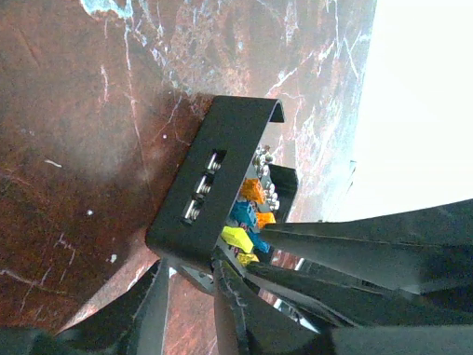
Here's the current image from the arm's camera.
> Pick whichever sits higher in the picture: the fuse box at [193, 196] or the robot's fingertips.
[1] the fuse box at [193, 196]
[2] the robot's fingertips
1
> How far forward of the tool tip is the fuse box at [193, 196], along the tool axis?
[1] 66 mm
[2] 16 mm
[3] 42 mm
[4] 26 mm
4
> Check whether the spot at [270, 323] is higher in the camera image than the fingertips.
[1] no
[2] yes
1
